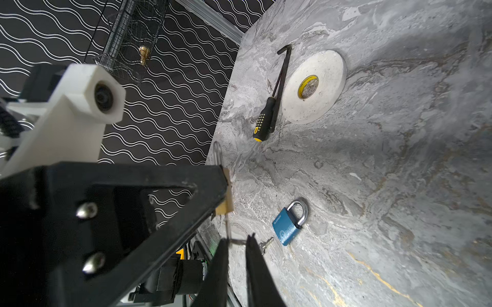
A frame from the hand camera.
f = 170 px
Q: Check whether the white tape roll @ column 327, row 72 lies right of the TCP. Reply YES or NO.
A: YES
Q: Is the screwdriver on the left or right of the gripper as seen in the photo?
A: right
Q: Advance the TCP 50 centimetres along its approach direction: would it remain short of the white tape roll? Reply YES or NO.
A: NO
